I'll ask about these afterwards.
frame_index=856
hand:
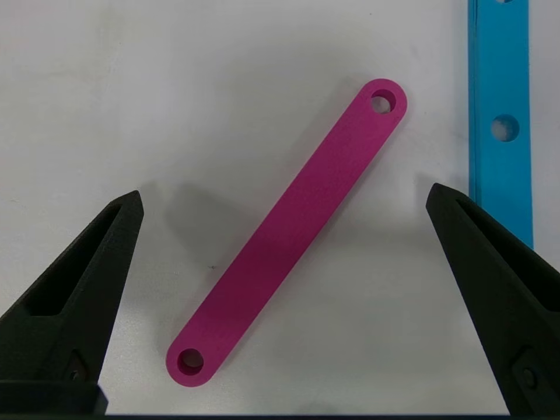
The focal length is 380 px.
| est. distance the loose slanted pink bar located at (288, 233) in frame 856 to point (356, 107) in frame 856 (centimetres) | 5.0 |
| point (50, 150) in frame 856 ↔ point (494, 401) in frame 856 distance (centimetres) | 18.5 |
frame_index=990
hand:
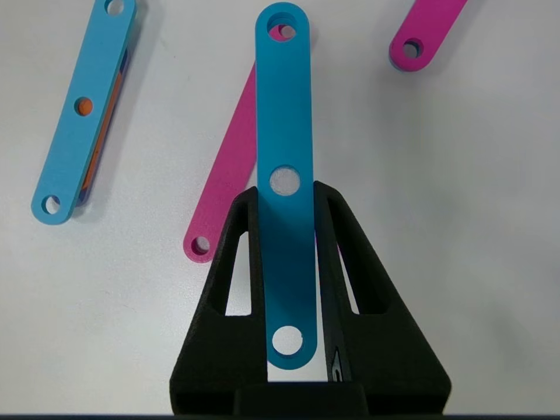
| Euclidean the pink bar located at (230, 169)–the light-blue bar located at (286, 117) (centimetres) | 6.1 |
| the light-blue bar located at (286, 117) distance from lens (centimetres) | 12.6 |
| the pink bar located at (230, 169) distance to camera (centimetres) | 18.1 |
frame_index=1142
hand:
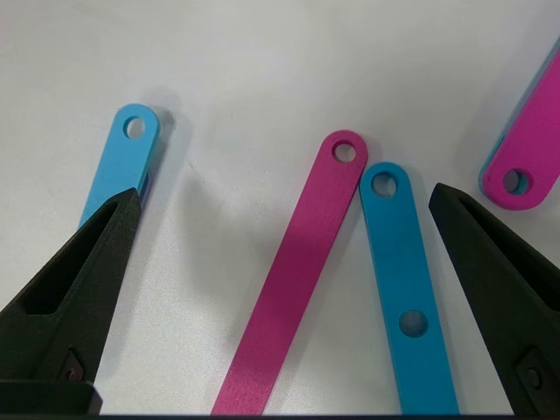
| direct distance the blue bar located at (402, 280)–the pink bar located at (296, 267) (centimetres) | 3.8 |
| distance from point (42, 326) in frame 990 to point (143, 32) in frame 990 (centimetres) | 16.0 |
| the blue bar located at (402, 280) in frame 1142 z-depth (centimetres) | 13.6 |
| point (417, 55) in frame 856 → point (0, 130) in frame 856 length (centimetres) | 15.9 |
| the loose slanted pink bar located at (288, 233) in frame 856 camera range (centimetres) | 13.0 |
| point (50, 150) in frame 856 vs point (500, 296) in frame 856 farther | point (50, 150) in frame 856 |
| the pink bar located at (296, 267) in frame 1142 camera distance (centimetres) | 14.1 |
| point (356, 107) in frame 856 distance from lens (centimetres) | 13.5 |
